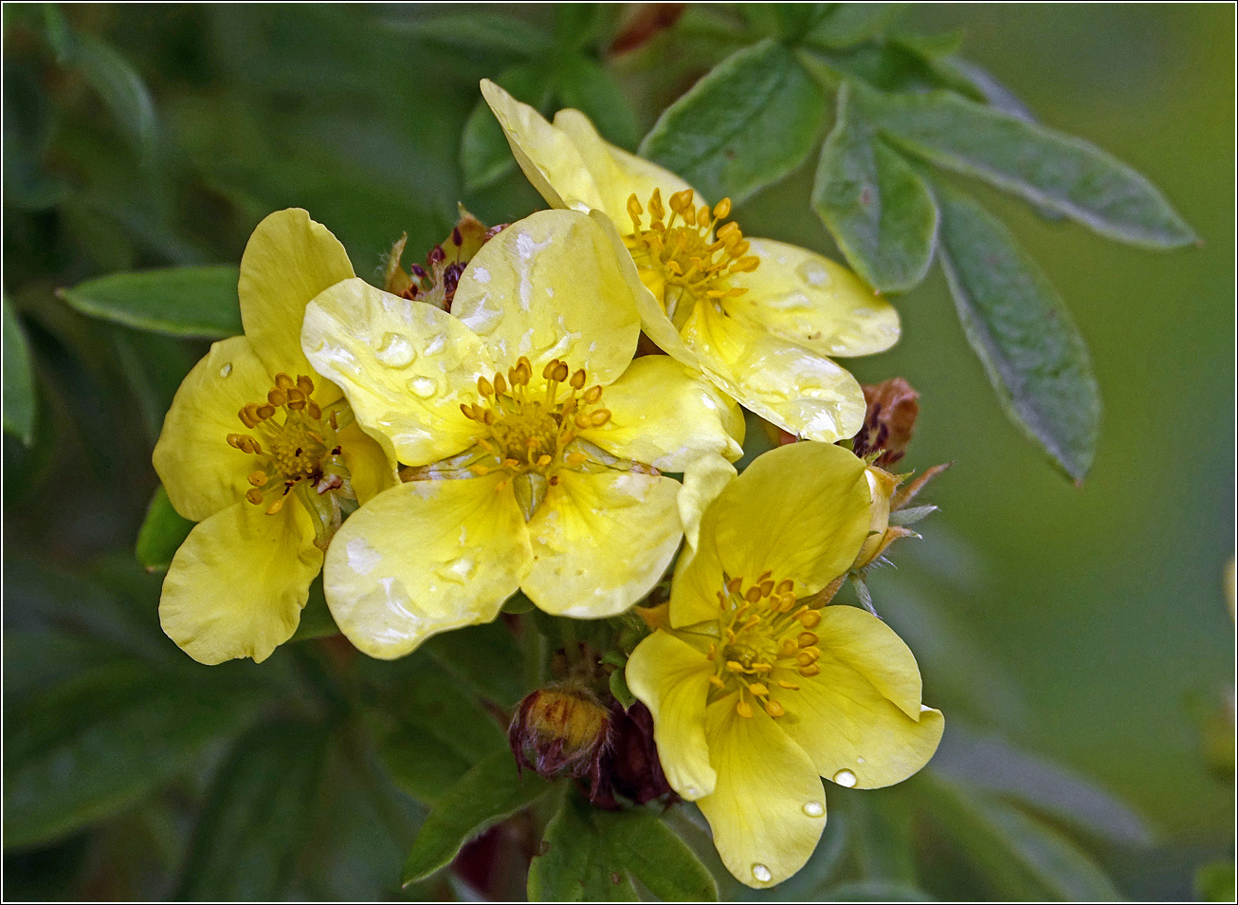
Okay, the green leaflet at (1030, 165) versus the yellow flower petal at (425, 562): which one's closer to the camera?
That would be the yellow flower petal.
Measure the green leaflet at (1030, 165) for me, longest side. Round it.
Around 0.03 m, longest side.
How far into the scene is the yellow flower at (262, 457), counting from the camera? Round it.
Estimated at 0.10 m.
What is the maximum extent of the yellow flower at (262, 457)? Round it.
About 0.03 m, I think.
